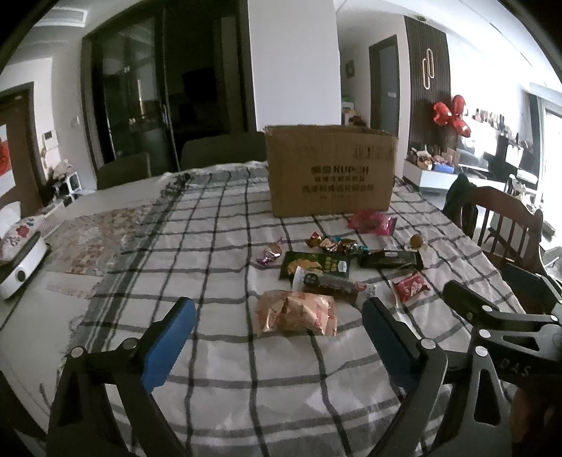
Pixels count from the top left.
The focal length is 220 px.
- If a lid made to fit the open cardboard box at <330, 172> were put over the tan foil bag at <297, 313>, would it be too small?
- no
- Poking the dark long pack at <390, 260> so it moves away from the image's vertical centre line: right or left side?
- left
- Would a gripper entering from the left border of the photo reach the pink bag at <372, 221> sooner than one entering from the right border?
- no
